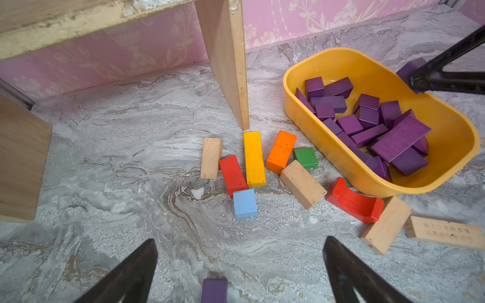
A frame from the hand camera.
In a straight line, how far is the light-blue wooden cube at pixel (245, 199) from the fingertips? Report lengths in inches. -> 5.5 inches
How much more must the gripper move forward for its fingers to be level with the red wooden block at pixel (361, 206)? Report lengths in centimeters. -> 11.0 centimeters
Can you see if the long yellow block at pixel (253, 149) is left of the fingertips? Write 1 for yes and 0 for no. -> 0
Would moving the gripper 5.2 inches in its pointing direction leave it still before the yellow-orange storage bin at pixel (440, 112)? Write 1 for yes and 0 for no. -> 1
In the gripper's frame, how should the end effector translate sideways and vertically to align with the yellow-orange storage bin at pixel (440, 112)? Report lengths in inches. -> right: 11.2 inches, up: 0.8 inches
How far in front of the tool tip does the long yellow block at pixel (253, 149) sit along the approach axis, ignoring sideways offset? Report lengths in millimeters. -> 192 millimeters
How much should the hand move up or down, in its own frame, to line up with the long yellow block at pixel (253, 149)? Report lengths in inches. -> down: 1.7 inches
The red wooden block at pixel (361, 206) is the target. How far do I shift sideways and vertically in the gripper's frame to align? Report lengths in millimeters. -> right: 163 millimeters, down: 81 millimeters
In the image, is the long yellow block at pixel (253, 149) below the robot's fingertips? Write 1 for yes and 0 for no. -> 0
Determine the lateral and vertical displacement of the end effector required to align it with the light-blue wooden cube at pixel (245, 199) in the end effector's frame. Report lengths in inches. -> right: 0.2 inches, down: 3.0 inches
